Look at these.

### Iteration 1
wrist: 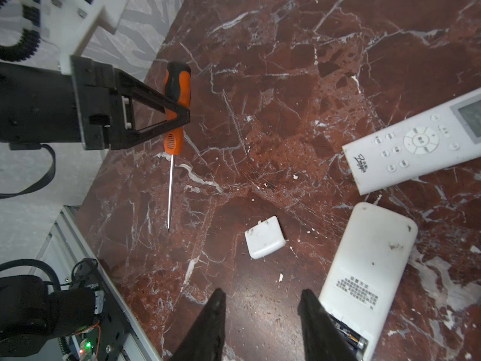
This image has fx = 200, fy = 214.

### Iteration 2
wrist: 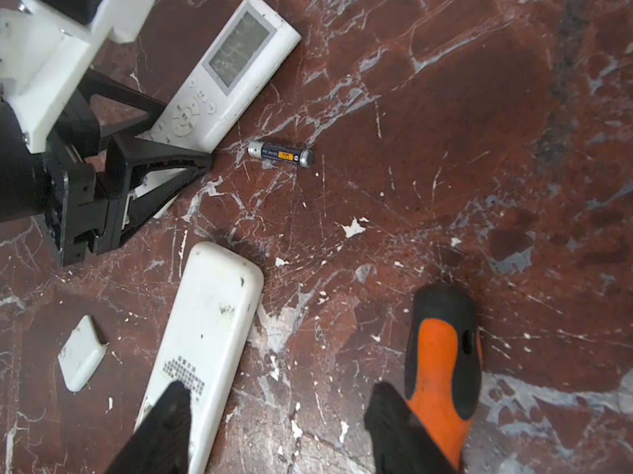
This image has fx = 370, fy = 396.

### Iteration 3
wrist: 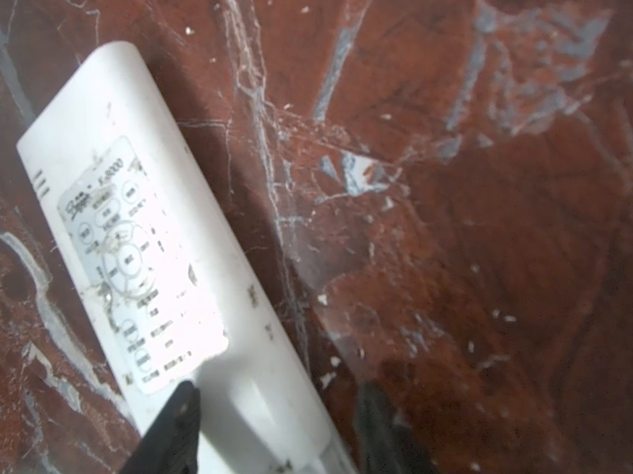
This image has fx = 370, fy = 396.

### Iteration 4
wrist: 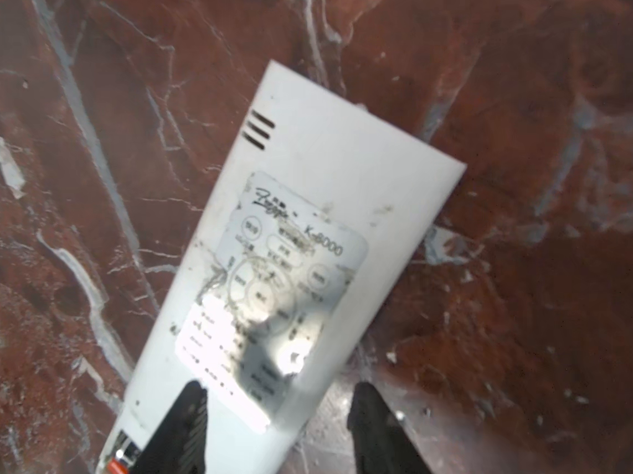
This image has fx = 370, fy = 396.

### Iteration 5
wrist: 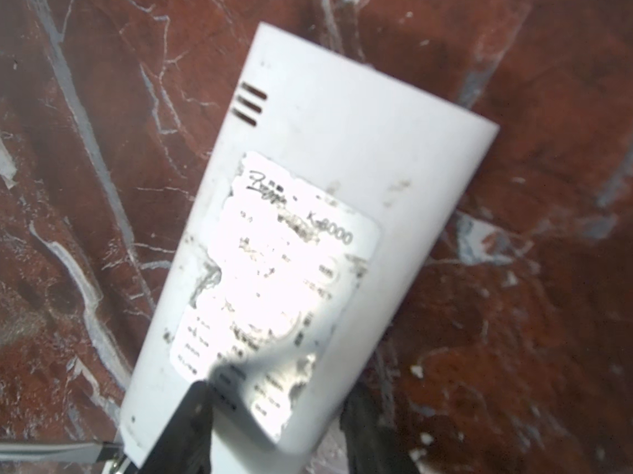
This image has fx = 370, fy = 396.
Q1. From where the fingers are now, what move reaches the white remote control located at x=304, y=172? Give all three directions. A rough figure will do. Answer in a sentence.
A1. The end effector reaches the white remote control located at x=304, y=172 with its fingertips after moving 1 cm to the right, 5 cm up and 1 cm forward.

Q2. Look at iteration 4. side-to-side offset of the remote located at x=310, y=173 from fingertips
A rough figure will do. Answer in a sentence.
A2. Laterally, the remote located at x=310, y=173 lies away from the gripper tips by 1 cm to the right.

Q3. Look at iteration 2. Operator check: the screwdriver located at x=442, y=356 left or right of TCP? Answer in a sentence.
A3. Compared with the jaws, the screwdriver located at x=442, y=356 is off to the right.

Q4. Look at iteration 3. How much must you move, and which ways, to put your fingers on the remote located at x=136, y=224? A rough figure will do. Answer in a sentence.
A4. Along the gripper's own axes, the remote located at x=136, y=224 is offset from the fingertips by 3 cm to the left, 3 cm up and 2 cm forward.

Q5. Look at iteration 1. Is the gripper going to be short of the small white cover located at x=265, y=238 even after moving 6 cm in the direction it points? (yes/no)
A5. Yes.

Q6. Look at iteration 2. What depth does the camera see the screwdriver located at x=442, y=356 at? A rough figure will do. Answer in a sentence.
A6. The screwdriver located at x=442, y=356 has a depth from the camera of 15 cm.

